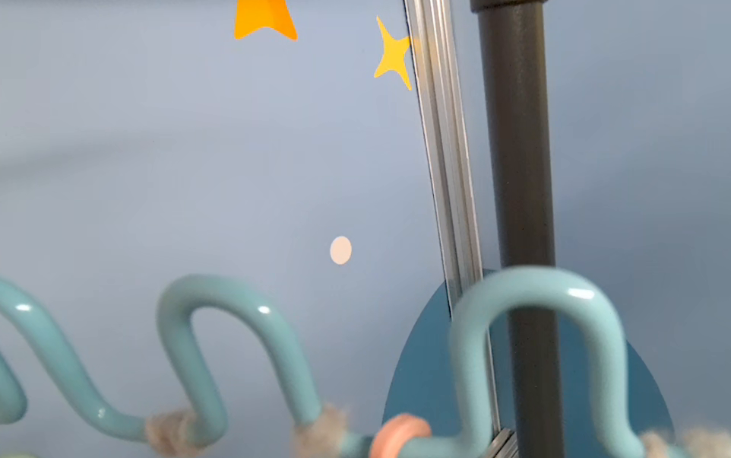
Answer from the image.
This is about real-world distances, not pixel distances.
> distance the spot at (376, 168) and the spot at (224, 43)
0.162 m or so.
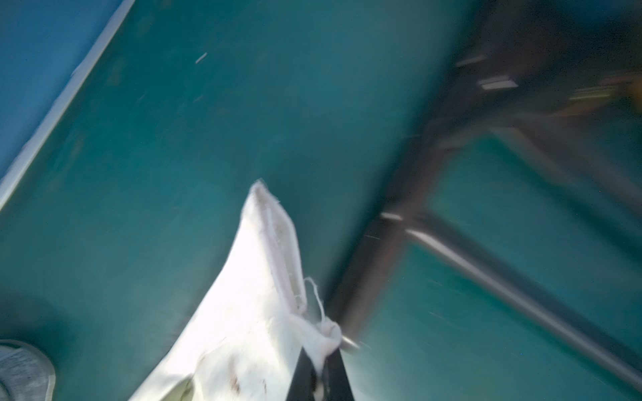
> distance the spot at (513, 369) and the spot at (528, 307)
0.069 m or so.
